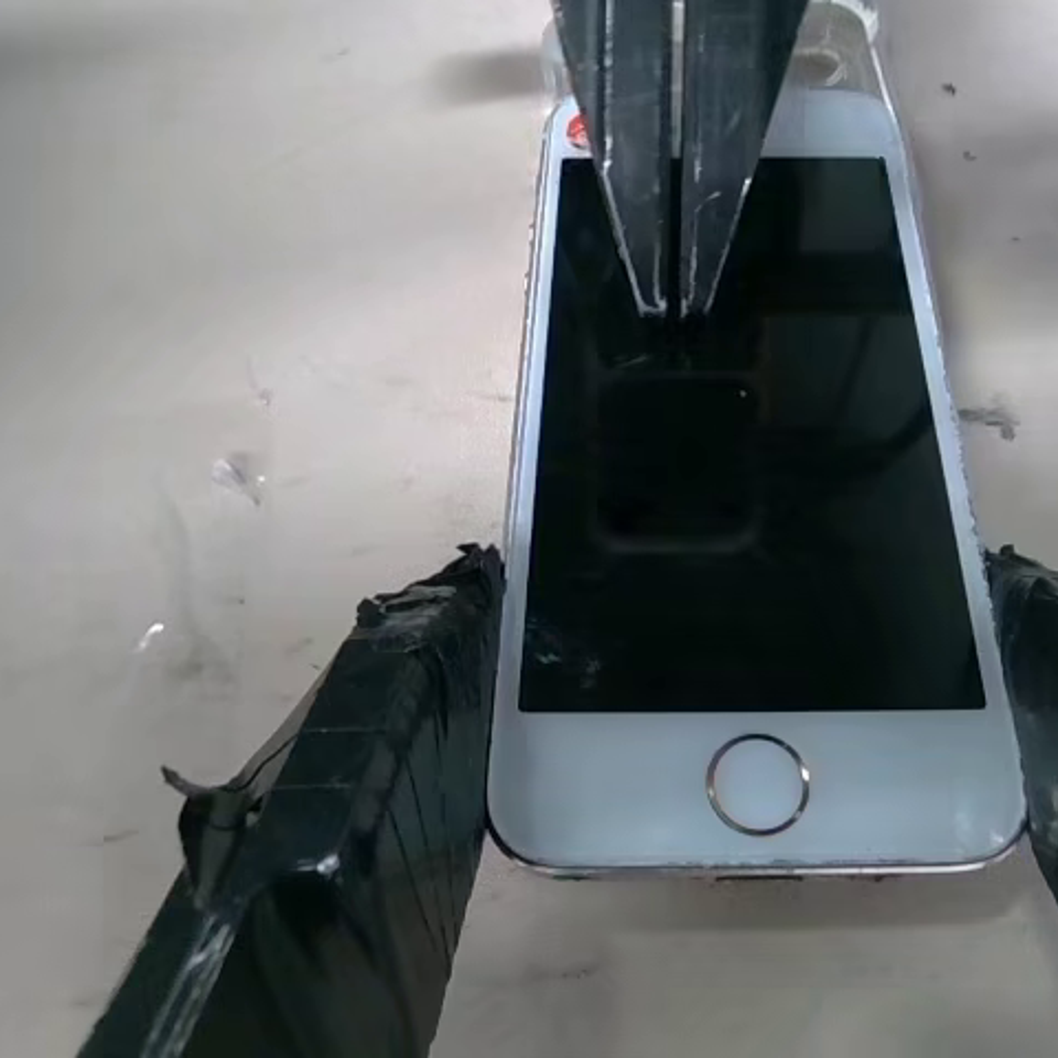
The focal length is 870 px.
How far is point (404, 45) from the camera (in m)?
0.16
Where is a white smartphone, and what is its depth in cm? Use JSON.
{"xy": [748, 671], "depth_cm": 9.3}
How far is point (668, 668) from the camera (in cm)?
9.4
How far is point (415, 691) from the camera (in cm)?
6.9
